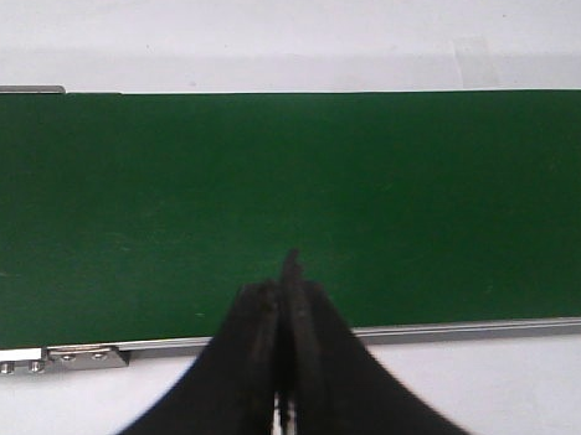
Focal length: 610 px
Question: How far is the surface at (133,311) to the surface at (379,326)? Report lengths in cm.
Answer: 13.3 cm

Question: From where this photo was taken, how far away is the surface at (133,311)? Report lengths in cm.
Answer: 32.5 cm

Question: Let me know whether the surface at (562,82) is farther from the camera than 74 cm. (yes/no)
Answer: no

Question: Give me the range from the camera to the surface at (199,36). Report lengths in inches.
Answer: 18.2 in

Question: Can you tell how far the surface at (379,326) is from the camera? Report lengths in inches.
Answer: 13.3 in

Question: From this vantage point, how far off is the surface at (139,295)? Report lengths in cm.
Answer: 32.8 cm

